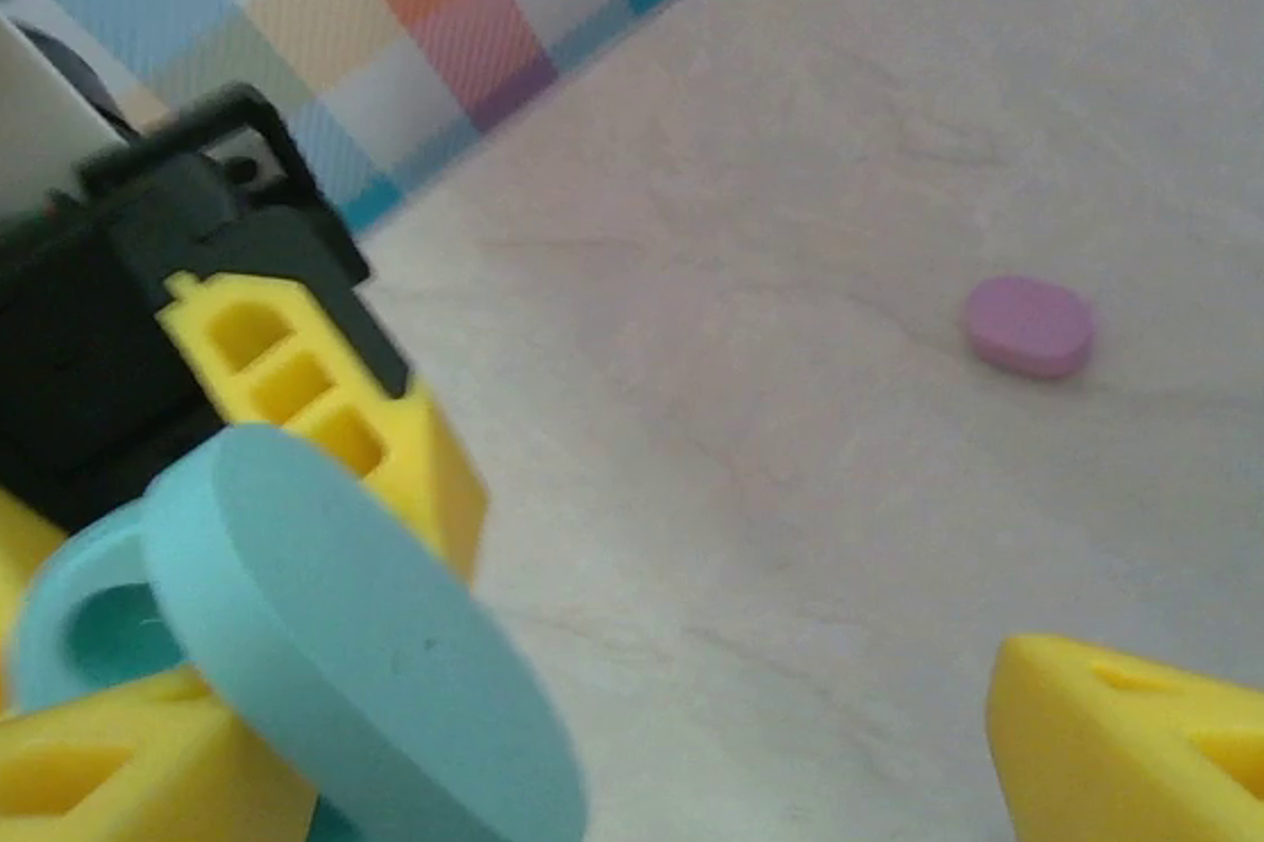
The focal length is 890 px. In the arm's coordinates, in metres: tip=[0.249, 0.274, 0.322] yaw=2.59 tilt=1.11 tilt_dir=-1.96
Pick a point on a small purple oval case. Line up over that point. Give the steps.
Small purple oval case: pixel (1031, 325)
Spot straight below the gripper: below the picture
Offset right in the picture ≈ 0.097 m
Offset up in the picture ≈ 0.228 m
Picture right, in the arm's axes = (cos(yaw), sin(yaw)) = (cos(2.59), sin(2.59)) = (-0.852, 0.524)
Picture up, in the arm's axes = (-sin(yaw), cos(yaw)) = (-0.524, -0.852)
Move = offset right × picture right + offset up × picture up = 0.097 × (-0.852, 0.524) + 0.228 × (-0.524, -0.852) = (-0.202, -0.143) m
Goal = tip + move = (0.249, 0.274) + (-0.202, -0.143) = (0.047, 0.131) m
Length of the move = √((-0.202)² + (-0.143)²) = 0.247 m
Already lined up (within 0.02 m)? 0.247 ≥ 0.02, so no
